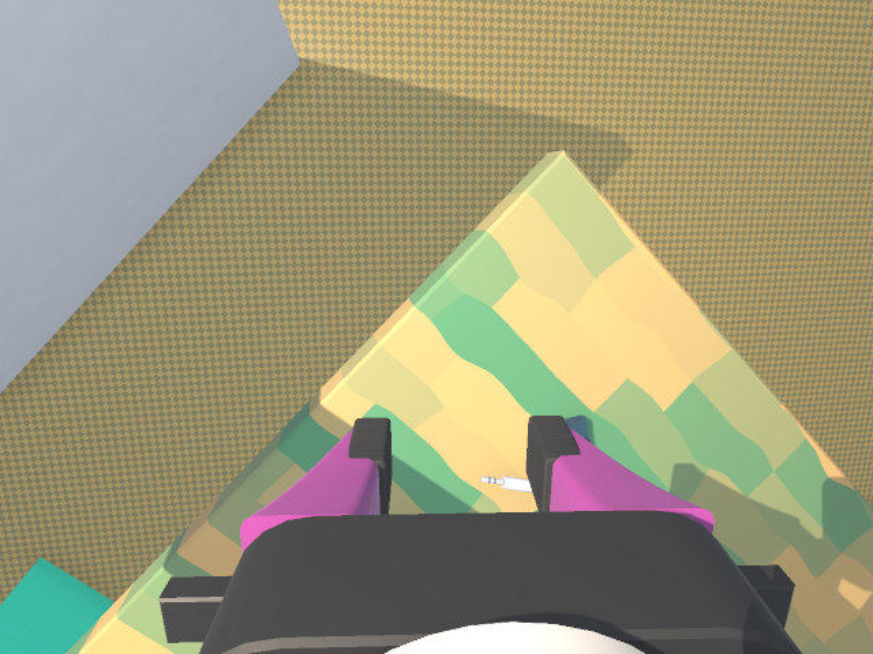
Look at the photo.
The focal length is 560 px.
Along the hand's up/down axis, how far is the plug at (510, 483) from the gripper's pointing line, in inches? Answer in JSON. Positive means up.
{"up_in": -4.5}
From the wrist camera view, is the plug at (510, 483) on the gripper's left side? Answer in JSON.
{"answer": false}
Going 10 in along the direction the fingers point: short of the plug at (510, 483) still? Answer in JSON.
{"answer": false}
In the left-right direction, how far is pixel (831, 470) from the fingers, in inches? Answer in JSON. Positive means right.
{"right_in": 10.5}
